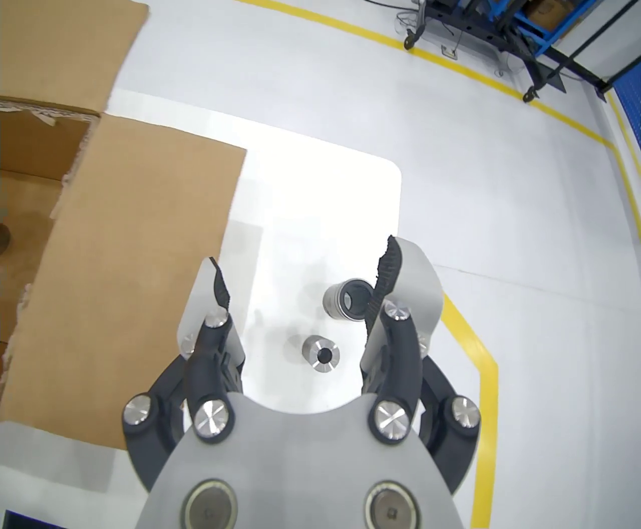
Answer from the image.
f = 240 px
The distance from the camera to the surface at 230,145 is 198 millimeters.
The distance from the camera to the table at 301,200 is 375 millimeters.
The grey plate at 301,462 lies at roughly 49 millimeters from the camera.
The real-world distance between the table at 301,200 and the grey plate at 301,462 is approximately 351 millimeters.
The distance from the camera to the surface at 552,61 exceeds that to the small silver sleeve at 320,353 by 1401 millimeters.
